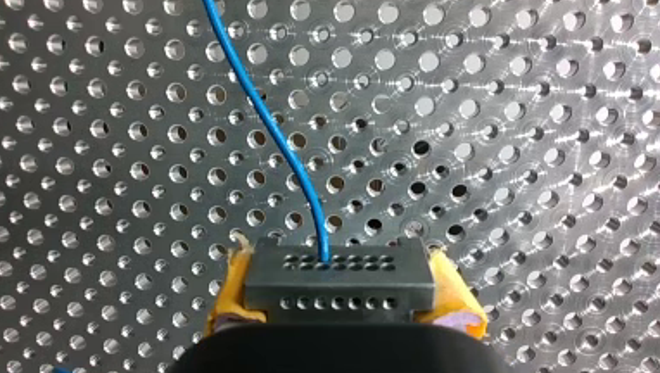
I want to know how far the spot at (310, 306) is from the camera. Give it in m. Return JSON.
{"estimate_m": 0.112}
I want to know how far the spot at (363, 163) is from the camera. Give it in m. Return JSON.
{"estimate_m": 0.253}
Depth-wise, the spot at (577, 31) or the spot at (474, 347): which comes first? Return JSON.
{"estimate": "spot at (474, 347)"}
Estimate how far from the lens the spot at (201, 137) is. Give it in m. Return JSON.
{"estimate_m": 0.259}
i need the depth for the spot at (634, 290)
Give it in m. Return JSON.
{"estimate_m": 0.250}
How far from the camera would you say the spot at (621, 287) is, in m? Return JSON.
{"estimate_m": 0.250}
